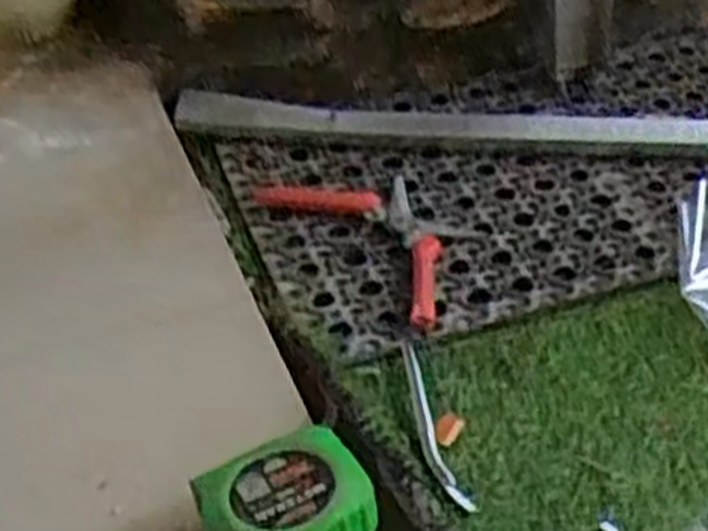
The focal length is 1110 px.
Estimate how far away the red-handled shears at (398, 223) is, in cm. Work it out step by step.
Edge pixels: (253, 189), (436, 319)
Physical size across the view ≈ 17.0 cm
Size in pixels = √((436 - 253)² + (319 - 189)²) = 224 px
Distance = focal length · physical size / size in pixels = 1110 · 17.0 / 224 = 84.2 cm
